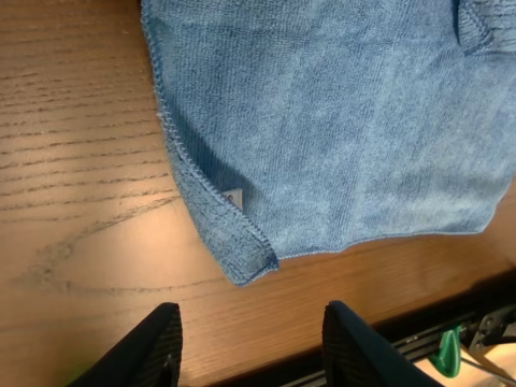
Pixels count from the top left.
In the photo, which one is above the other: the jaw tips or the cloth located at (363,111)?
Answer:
the cloth located at (363,111)
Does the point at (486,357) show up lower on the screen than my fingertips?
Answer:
yes
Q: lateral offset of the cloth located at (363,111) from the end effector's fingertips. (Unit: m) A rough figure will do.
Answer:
right: 0.07
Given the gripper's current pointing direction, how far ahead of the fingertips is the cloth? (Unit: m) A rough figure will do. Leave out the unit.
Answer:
0.14
